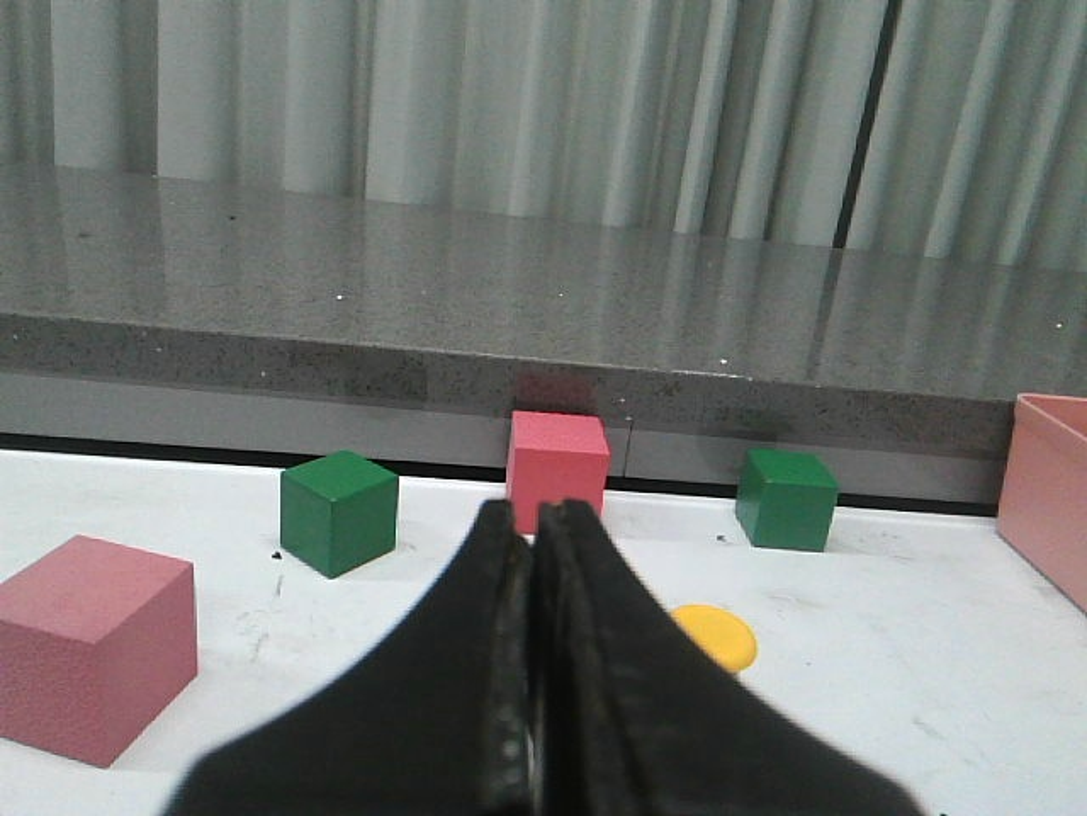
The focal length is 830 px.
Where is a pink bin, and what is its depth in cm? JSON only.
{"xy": [1043, 497], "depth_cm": 54.3}
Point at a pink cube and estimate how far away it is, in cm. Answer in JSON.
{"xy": [99, 616], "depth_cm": 31.9}
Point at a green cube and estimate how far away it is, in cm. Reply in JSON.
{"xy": [337, 500], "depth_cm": 44.7}
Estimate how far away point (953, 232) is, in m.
1.210
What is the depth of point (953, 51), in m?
1.123
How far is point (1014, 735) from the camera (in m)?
0.399
